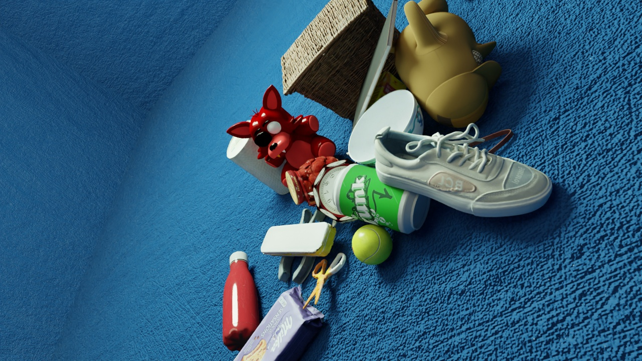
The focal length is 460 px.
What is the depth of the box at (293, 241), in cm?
90.8
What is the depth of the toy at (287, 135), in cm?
99.5
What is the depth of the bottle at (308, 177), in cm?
91.2
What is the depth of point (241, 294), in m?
0.947
